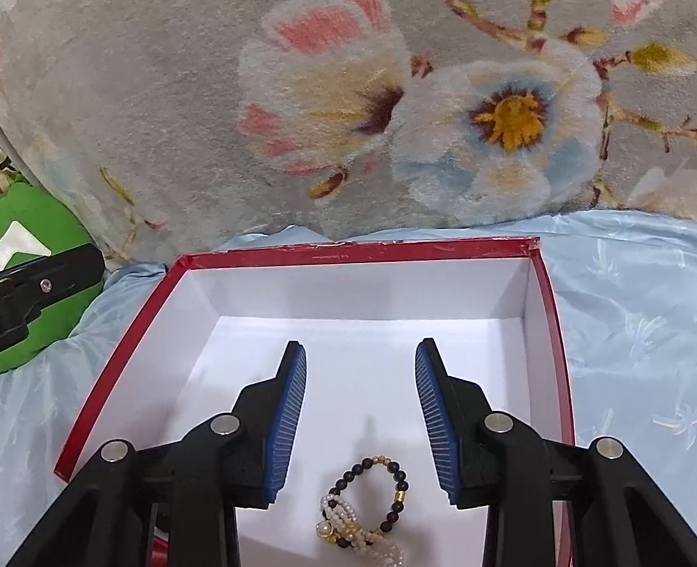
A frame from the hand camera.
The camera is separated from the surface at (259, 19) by 24.7 cm.
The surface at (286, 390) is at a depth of 9.5 cm.
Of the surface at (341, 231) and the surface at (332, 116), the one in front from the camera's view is the surface at (332, 116).
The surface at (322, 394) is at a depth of 30.8 cm.
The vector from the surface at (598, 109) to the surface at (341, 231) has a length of 30.9 cm.
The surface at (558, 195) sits 35.0 cm from the camera.
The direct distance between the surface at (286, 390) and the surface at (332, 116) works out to 28.8 cm.
